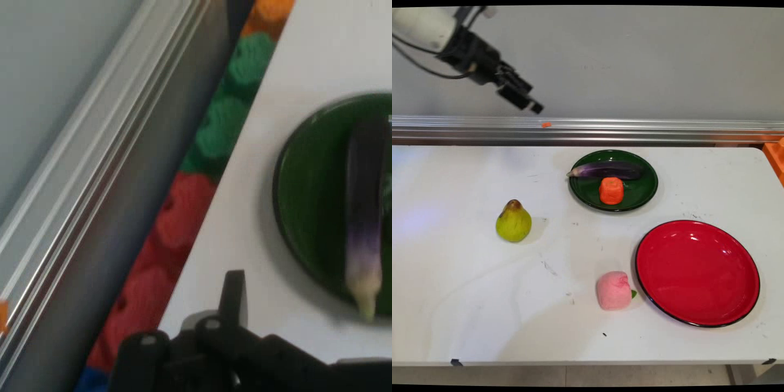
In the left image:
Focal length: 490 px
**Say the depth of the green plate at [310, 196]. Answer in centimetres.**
around 47.1 cm

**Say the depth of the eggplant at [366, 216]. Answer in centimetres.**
around 41.9 cm

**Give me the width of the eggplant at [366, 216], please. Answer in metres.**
around 0.030 m

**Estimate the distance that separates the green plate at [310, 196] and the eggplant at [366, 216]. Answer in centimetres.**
around 6.9 cm

